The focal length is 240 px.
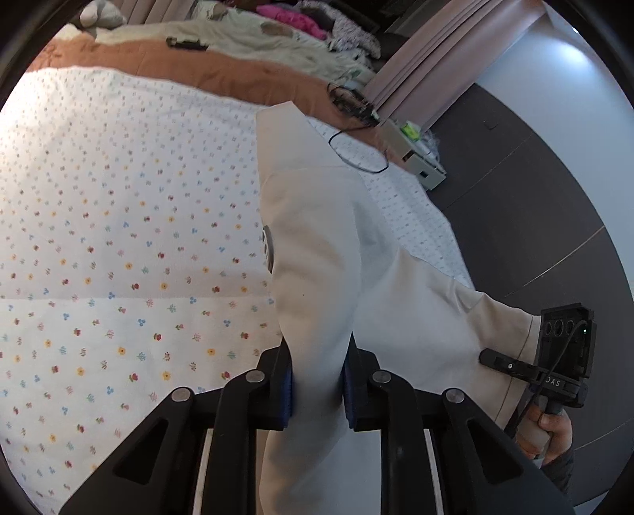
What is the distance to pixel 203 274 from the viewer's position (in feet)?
0.74

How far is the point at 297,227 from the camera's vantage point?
104 mm

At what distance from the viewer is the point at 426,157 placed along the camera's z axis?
1.24 metres

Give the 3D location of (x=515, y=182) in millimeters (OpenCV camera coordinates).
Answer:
(1189, -516, 1004)

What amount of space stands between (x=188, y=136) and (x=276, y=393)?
382mm

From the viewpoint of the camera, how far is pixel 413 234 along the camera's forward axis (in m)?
0.50

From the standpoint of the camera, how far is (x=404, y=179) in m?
0.67

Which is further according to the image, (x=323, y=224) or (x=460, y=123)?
(x=460, y=123)

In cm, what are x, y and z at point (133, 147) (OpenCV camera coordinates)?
(-25.1, -16.9, 23.7)

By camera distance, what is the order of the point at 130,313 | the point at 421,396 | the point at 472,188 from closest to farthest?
the point at 421,396 < the point at 130,313 < the point at 472,188

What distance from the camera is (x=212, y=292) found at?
0.22 meters

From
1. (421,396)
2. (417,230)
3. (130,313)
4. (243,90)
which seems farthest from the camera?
(417,230)

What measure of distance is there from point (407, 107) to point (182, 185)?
1506 millimetres

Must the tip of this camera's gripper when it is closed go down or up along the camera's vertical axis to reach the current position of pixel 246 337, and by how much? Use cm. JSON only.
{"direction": "down", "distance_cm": 2.8}

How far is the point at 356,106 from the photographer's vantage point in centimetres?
56.3

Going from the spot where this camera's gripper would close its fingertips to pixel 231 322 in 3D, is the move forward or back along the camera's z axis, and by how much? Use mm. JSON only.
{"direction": "forward", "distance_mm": 84}

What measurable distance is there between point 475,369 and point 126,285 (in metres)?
0.35

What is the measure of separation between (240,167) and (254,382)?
1.075 feet

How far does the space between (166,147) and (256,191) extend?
154 mm

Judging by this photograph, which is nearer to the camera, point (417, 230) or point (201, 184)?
point (201, 184)

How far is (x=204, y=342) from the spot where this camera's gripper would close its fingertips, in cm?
11.9

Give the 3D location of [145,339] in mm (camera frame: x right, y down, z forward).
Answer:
(-143, 59, 164)

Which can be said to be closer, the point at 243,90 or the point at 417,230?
the point at 243,90

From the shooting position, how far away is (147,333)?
0.17m

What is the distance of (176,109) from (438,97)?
5.178 ft

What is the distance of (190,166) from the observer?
280mm

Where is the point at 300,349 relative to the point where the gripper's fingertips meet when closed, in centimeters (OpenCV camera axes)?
(-0.5, -0.5, -4.4)
